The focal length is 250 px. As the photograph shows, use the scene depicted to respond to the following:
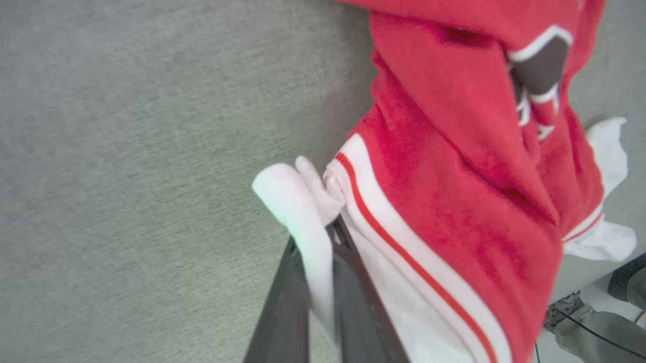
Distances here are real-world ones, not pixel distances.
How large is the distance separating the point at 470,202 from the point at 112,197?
177 millimetres

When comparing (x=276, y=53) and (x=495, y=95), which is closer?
(x=495, y=95)

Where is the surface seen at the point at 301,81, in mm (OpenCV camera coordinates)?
(-11, -48, 126)

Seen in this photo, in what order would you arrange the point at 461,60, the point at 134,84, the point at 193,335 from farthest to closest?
the point at 193,335 > the point at 134,84 > the point at 461,60

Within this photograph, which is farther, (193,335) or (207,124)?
(193,335)

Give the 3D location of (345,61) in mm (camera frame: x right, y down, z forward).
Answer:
(12, -59, 127)

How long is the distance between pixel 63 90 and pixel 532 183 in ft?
0.735

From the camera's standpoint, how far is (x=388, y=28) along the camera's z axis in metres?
0.100

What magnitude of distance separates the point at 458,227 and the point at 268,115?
0.104 m

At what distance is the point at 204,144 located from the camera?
0.127m

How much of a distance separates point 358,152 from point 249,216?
0.234ft

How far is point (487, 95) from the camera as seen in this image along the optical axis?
0.317 ft

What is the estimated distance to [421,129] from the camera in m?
0.112

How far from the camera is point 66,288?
5.38 inches

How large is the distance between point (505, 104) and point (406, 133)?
0.040m

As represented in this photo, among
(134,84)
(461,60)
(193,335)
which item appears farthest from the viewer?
(193,335)

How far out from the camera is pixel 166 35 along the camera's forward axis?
0.381ft

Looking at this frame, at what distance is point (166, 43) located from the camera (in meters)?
0.117

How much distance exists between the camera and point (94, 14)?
0.111 m

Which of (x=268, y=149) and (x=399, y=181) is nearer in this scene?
(x=399, y=181)

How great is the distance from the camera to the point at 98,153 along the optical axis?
0.403 feet

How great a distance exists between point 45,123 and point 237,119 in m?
0.097

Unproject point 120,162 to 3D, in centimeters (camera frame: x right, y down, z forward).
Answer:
(-10.3, -0.7, 12.5)
